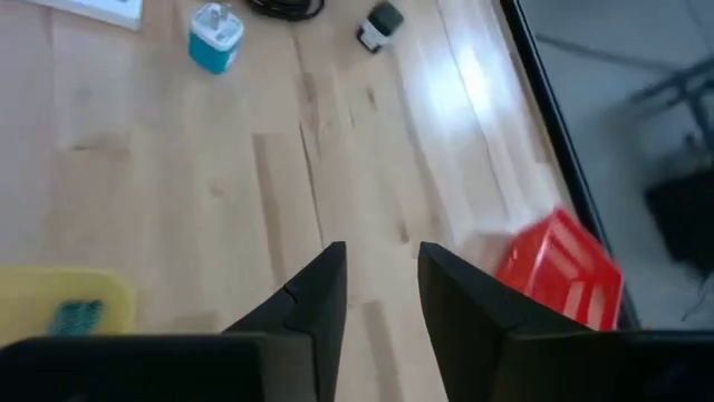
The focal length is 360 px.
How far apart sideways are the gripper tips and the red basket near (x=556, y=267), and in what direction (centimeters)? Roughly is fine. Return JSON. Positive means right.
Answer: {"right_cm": 22}
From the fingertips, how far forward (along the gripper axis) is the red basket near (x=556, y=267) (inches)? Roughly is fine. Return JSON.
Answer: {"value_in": 11}
